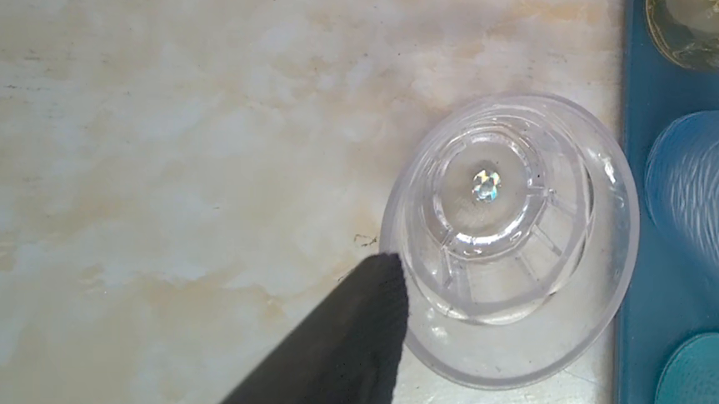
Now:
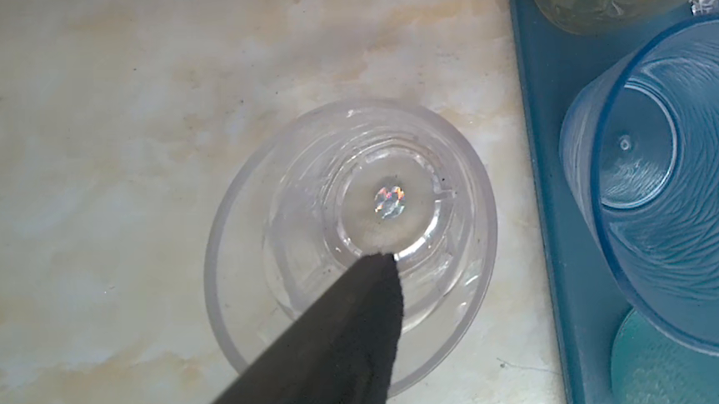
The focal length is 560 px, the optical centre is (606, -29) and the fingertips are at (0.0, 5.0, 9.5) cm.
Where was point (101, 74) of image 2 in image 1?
out of view
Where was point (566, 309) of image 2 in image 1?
[626, 328]
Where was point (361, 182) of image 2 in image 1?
[461, 161]
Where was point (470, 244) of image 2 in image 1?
[578, 248]
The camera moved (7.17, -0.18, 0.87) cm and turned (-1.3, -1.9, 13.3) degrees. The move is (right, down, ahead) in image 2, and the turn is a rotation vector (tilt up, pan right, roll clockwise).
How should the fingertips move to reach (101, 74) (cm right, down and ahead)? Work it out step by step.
In image 1: out of view, so can't triangulate
Depth by eye ≈ 23.6 cm
Right of the camera ≈ -21.3 cm
Down from the camera ≈ 4.1 cm
Offset = (right, down, depth) - fingertips = (-21.3, 4.1, 23.6) - (0.0, 5.0, 9.5) = (-21.3, -0.9, 14.1) cm
Would closing now pinch that exact spot? no
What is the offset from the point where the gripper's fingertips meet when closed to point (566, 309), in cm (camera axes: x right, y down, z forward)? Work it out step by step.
In image 1: (626, 328)
Lens distortion: small
With the camera's turn undone = (626, 328) rotated by (1.3, 1.9, -13.3) degrees = (723, 296)
Shift in x = 723 - 566 = 157 px
Pixels from centre = 723 - 606 = 117 px
Depth = (focal length * move right - pixels from centre * move ahead) / shift = (560 * 7.17 - 117 * 0.87) / 157 = (4015.2 - 101.79) / 157 = 3913.41 / 157 = 24.9 cm
Right of the camera ≈ -1.8 cm
Down from the camera ≈ 14.1 cm
Offset = (right, down, depth) - fingertips = (-1.8, 14.1, 24.9) - (0.0, 5.0, 9.5) = (-1.8, 9.1, 15.4) cm
Would closing now pinch that exact spot? no
